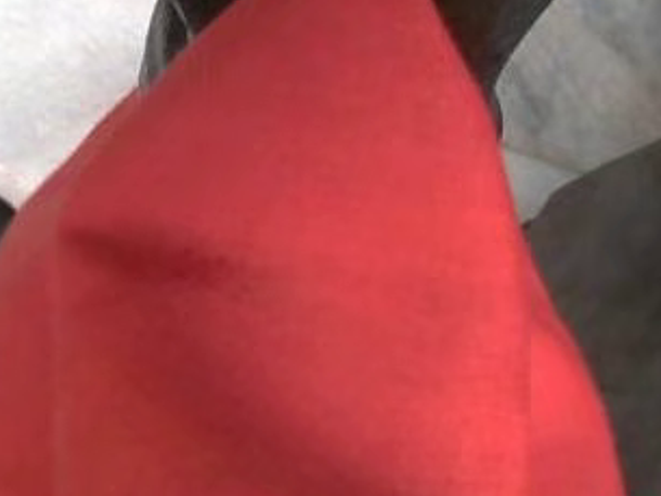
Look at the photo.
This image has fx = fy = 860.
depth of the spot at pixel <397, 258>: 5 cm
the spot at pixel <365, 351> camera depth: 6 cm
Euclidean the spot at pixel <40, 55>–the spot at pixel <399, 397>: 61 cm
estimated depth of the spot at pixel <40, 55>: 61 cm
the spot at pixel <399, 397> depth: 6 cm
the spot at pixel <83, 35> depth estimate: 62 cm
